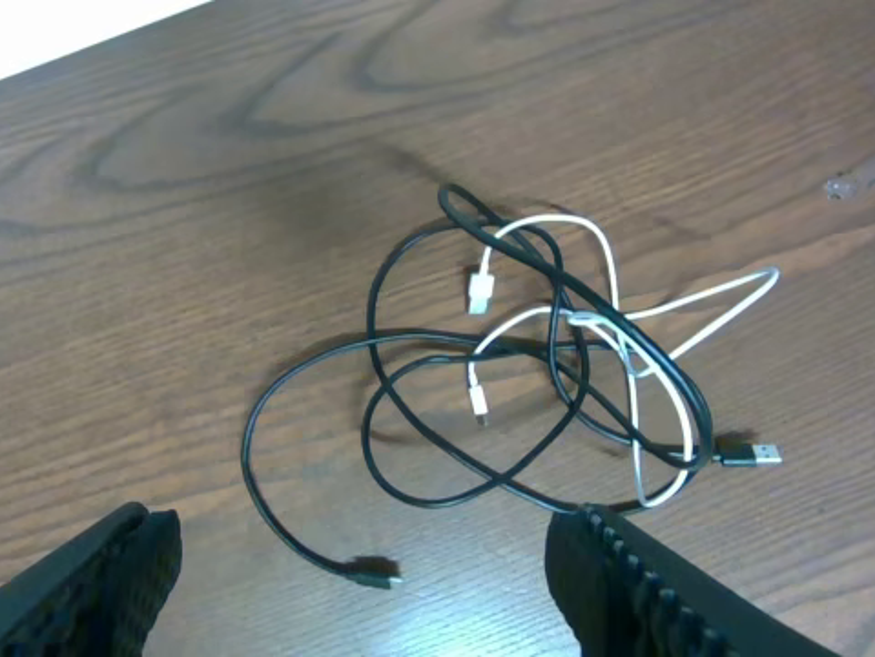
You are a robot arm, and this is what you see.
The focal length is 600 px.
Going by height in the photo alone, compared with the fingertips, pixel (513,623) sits lower.
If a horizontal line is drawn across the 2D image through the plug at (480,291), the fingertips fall below it.
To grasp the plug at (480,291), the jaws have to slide right.
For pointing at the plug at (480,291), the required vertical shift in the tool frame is down.
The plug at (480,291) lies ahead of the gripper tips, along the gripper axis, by 28.0 cm.
